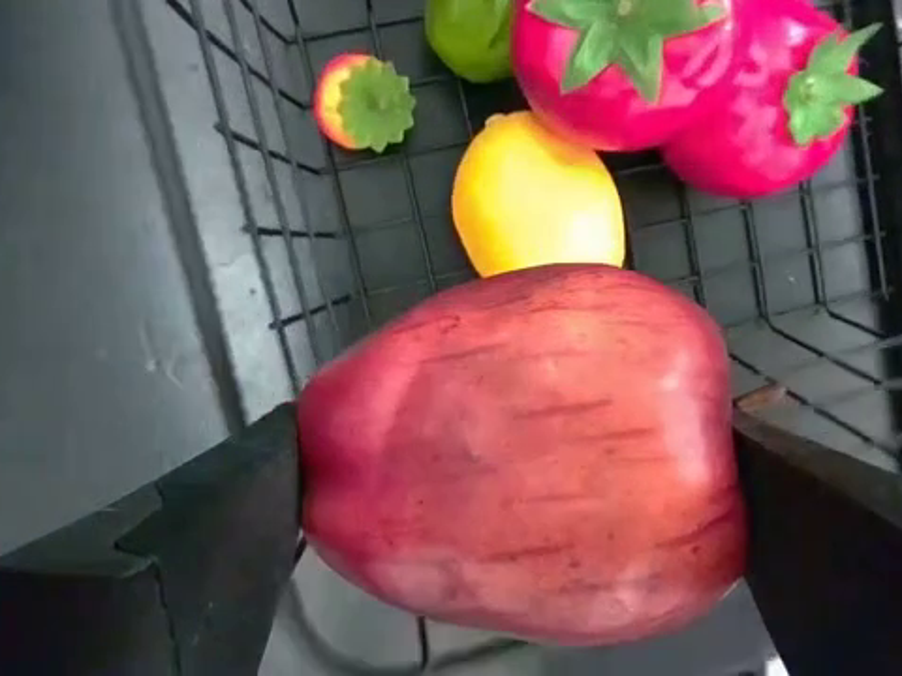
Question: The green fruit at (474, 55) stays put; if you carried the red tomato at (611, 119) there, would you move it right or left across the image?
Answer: Left.

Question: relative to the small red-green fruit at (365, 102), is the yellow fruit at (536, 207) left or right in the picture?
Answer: Right.

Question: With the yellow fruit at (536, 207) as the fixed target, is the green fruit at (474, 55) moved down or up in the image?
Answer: Down.

